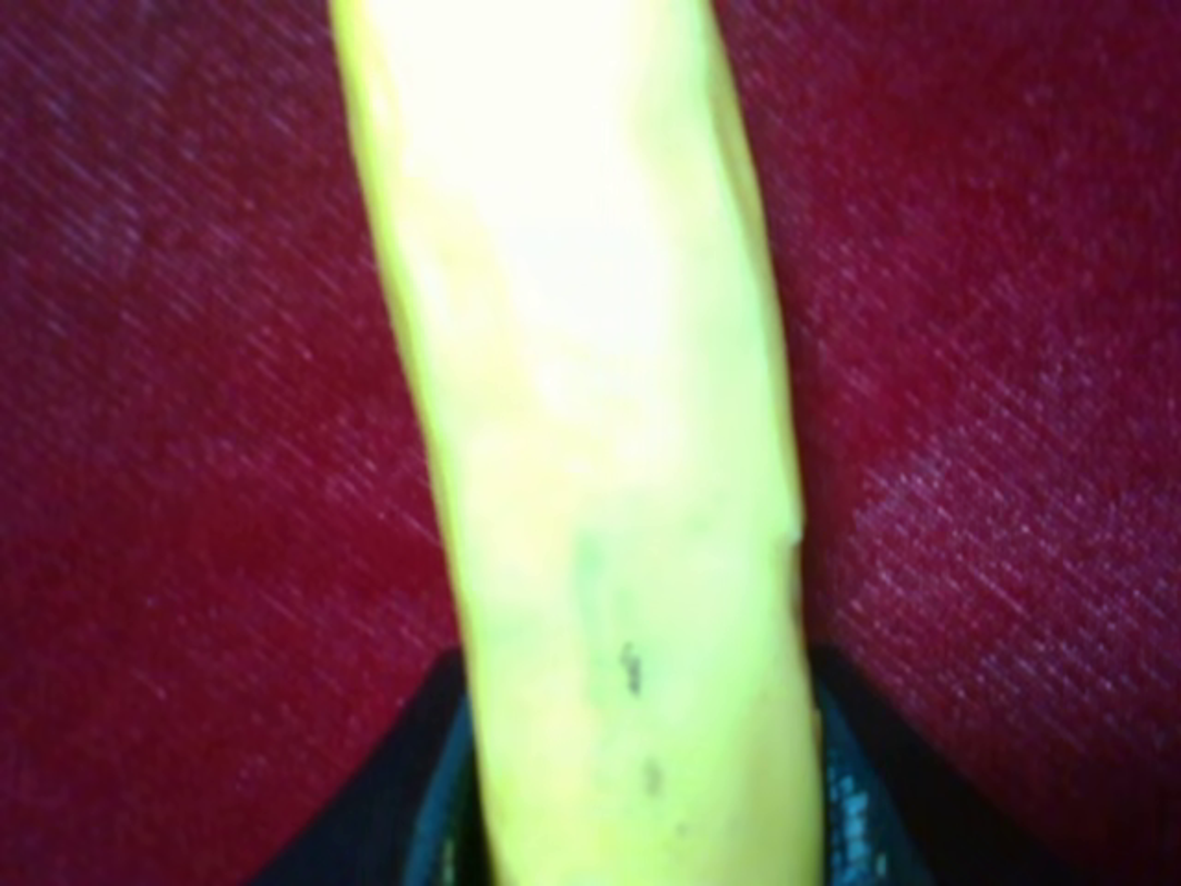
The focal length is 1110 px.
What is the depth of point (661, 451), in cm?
9.3
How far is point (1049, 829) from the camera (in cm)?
11.4
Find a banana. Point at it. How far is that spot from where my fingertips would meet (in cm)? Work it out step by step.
Where the fingertips would meet: at (631, 735), depth: about 12.0 cm
Banana: at (550, 152), depth: about 9.2 cm
Ahead = object depth - fingertip depth = 9.2 - 12.0 = -2.8 cm
Right of the fingertips: about -0.8 cm
Down from the fingertips: about -5.5 cm
Total distance = sqrt(ahead^2 + right^2 + down^2) = sqrt((-2.8)^2 + (-0.8)^2 + (-5.5)^2) = 6.2 cm
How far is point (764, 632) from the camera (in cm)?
9.5
